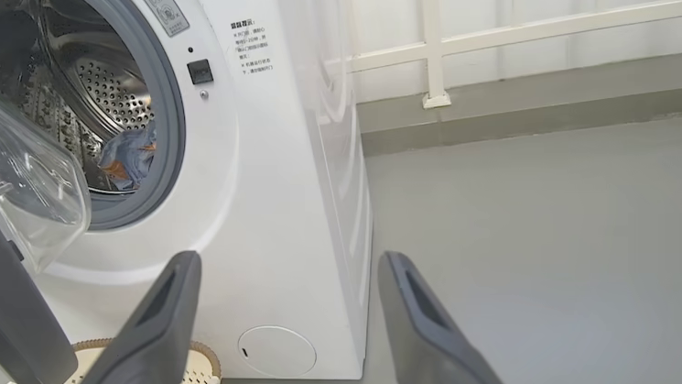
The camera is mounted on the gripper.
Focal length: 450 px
1. what's the real distance the washing machine seen at column 294, row 166 to the white railing seen at column 605, row 15
a. 30 centimeters
b. 101 centimeters
c. 55 centimeters
b.
2. How far does the washing machine seen at column 294, row 166 lie from the point of view of this shot?
a. 43 centimeters
b. 12 centimeters
c. 22 centimeters
d. 84 centimeters
a.
3. How far does the point at column 24, row 302 lie from the point of view of this shot?
a. 75 centimeters
b. 134 centimeters
c. 24 centimeters
d. 42 centimeters
c.
4. Between the point at column 317, row 297 and the point at column 631, row 71, what's closest to the camera?
a. the point at column 317, row 297
b. the point at column 631, row 71
a.
5. Note to self: check how much farther the point at column 590, row 0 is from the camera than the point at column 189, row 216.
a. 39 centimeters
b. 62 centimeters
b.
6. Which is closest to the camera between the white railing seen at column 605, row 15 and the point at column 600, row 265?
a. the point at column 600, row 265
b. the white railing seen at column 605, row 15
a.
7. How far away from the viewer does the point at column 609, row 28 sit?
a. 119 centimeters
b. 191 centimeters
c. 75 centimeters
a.
